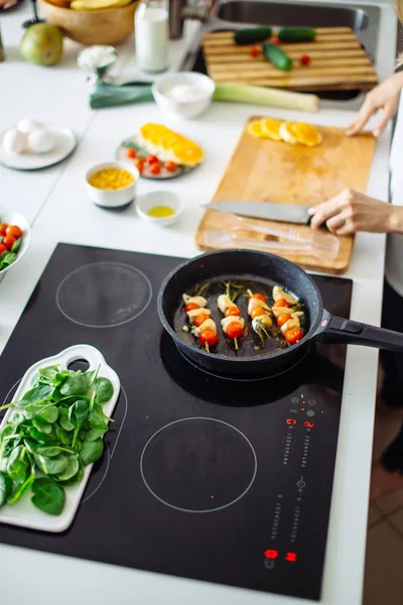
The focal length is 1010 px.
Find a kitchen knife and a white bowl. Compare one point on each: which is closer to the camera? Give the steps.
Kitchen knife: pixel (265, 211), depth: about 190.3 cm
White bowl: pixel (180, 104), depth: about 212.2 cm
Depths: 190.3 < 212.2
Answer: kitchen knife
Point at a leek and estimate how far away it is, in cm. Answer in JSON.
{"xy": [266, 97], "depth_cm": 219.2}
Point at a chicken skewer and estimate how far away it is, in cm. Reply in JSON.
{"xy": [231, 317], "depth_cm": 170.0}
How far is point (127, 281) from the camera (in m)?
1.81
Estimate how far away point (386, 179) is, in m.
2.02
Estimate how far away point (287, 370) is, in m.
1.66
